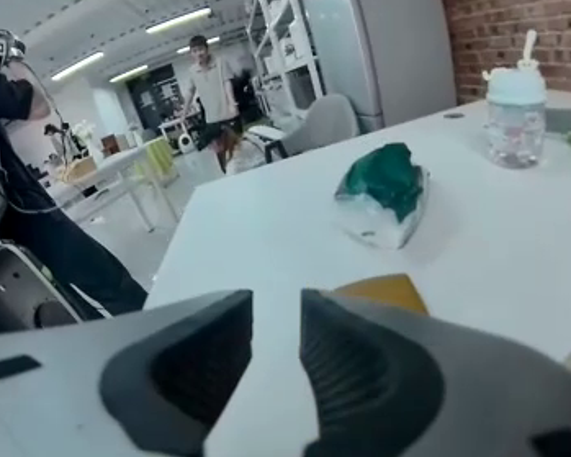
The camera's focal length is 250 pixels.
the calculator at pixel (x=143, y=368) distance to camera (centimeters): Not visible
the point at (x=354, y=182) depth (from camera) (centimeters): 28.2
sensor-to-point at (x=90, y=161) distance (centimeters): 132.7
